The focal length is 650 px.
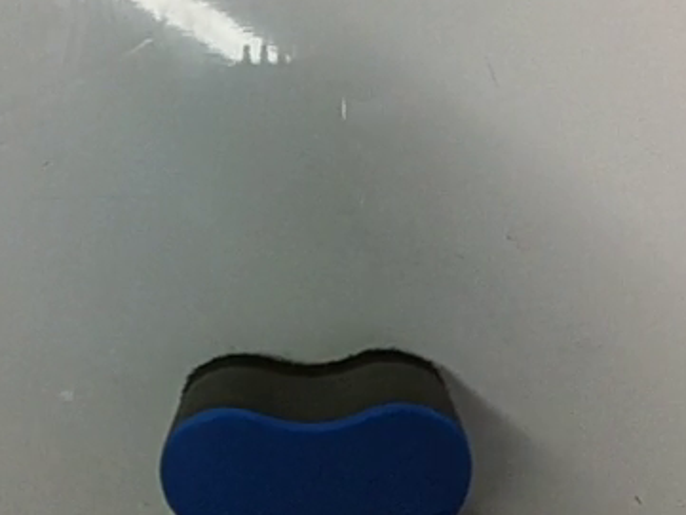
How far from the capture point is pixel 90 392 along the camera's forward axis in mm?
95

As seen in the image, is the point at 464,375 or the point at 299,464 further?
the point at 464,375

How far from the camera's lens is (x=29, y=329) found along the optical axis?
9.2cm

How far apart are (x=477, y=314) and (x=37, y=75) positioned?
0.245ft

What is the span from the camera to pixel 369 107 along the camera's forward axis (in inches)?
3.55

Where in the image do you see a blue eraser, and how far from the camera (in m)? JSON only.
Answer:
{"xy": [318, 514], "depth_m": 0.077}

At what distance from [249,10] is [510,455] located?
0.081 m

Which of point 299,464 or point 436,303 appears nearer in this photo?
point 299,464

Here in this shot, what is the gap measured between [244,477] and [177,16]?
0.205ft

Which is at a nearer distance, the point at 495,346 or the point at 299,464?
the point at 299,464

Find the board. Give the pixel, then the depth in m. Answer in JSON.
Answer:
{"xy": [299, 86], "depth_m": 0.089}

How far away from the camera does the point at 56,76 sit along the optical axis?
0.278 ft

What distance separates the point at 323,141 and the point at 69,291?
4.4 centimetres

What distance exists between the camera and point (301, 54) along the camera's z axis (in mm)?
88

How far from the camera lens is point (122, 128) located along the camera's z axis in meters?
0.087

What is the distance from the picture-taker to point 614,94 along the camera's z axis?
3.68 inches

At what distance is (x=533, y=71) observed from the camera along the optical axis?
92mm

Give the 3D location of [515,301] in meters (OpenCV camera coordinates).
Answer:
(0.027, 0.007, 0.098)

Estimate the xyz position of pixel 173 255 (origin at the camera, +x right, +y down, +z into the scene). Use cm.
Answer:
(-2.4, 0.0, 9.2)
